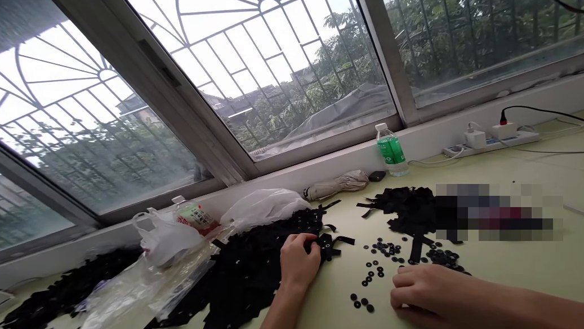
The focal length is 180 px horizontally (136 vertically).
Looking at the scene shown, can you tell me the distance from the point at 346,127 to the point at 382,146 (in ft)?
1.091

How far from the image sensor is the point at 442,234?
0.291 m

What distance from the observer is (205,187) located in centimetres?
83.8

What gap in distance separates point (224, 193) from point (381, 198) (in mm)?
562

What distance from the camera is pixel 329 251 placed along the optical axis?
365 mm

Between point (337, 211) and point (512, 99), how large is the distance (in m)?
0.770

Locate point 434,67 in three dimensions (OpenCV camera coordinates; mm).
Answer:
(1165, -1054, 1329)

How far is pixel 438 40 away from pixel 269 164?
1.624 metres

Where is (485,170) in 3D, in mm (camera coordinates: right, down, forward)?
(507, 21, 408)

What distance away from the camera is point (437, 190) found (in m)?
0.390

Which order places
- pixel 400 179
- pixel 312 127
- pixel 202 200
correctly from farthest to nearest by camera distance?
pixel 312 127, pixel 202 200, pixel 400 179

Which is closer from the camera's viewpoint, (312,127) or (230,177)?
(230,177)

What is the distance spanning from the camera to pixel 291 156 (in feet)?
2.484

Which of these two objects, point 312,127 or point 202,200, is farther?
point 312,127

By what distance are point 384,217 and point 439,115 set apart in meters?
0.578

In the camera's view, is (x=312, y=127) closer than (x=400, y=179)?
No

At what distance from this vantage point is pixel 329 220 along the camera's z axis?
0.471 metres

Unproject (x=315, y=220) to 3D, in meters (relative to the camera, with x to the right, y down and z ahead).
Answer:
(0.068, 0.207, 0.497)

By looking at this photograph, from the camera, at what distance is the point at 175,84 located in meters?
0.679

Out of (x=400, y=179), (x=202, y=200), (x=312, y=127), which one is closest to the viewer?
(x=400, y=179)

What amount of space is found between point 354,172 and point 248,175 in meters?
0.448

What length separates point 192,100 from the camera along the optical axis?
697 mm

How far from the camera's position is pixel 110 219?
97.4cm
